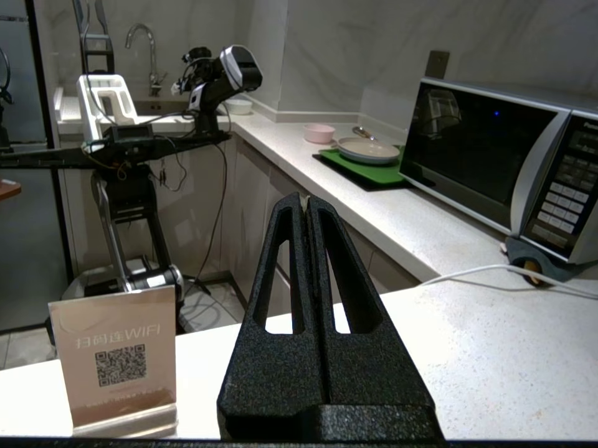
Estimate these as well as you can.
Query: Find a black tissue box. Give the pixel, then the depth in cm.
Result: I don't see any black tissue box in this image.
